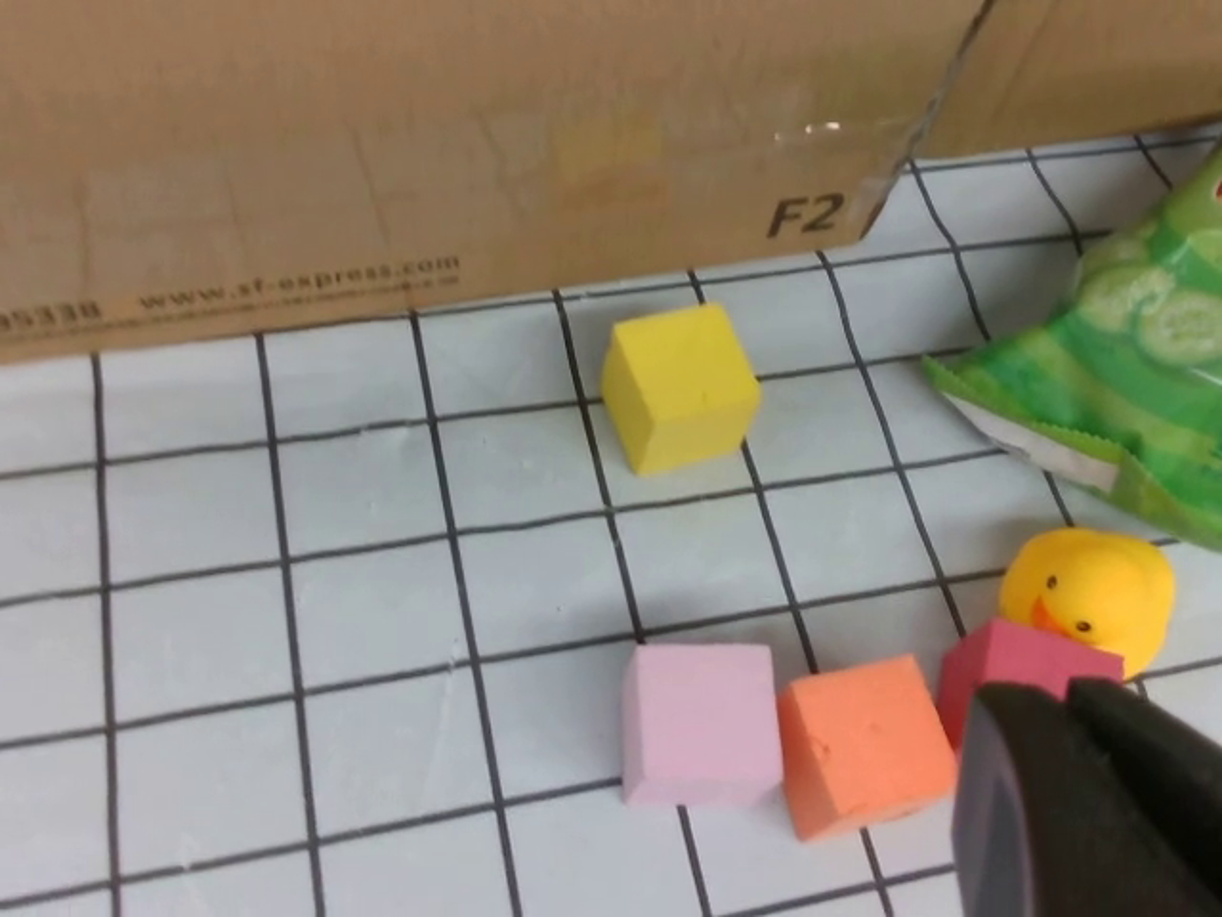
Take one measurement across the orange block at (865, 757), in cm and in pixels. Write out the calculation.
Physical span ≈ 3.9 cm
Opposite edges: (844, 671), (881, 819)
Span in the image = √((881 − 844)² + (819 − 671)²) = 153 px
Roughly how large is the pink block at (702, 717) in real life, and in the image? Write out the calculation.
Physical span ≈ 4.4 cm
Opposite edges: (702, 646), (702, 803)
Span in the image = 803 − 646 = 157 px
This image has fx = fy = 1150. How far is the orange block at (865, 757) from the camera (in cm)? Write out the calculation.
Depth = focal length × physical span ÷ span in the image = 1150 × 3.9 ÷ 153 = 29.3 cm
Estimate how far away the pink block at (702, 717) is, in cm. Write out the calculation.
Depth = focal length × physical span ÷ span in the image = 1150 × 4.4 ÷ 157 = 32.2 cm
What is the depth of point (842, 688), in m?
0.311
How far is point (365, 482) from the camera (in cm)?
36.1
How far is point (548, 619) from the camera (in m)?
0.347
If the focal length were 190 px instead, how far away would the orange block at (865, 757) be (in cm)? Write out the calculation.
Depth = focal length × physical span ÷ span in the image = 190 × 3.9 ÷ 153 = 4.8 cm
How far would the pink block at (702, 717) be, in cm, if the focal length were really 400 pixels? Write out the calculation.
Depth = focal length × physical span ÷ span in the image = 400 × 4.4 ÷ 157 = 11.2 cm
